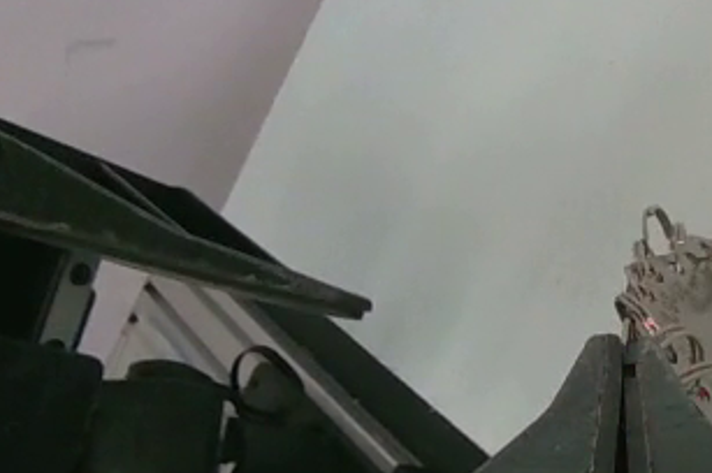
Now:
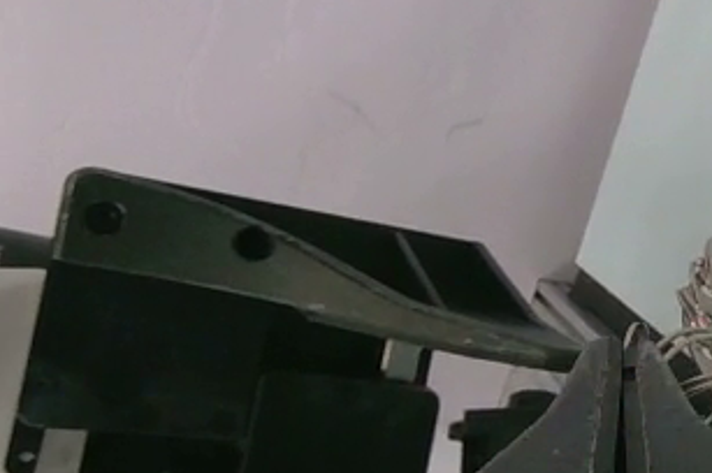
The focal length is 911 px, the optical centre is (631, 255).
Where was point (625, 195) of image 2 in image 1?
[285, 153]
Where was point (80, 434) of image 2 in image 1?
out of view
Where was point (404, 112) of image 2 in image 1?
[11, 14]
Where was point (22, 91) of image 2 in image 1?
out of view
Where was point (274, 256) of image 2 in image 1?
moved
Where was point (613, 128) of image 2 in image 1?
[277, 79]
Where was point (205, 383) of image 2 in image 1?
out of view
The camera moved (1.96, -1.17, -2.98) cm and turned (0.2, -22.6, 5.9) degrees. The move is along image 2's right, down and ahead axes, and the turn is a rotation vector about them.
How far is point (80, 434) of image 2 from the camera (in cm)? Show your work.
Match in image 1: out of view, so can't triangulate
Estimated depth ~ 21.4 cm
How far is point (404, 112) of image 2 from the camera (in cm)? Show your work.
Match in image 1: (11, 14)
Lens distortion: too large to triangulate
Estimated depth ~ 75.1 cm
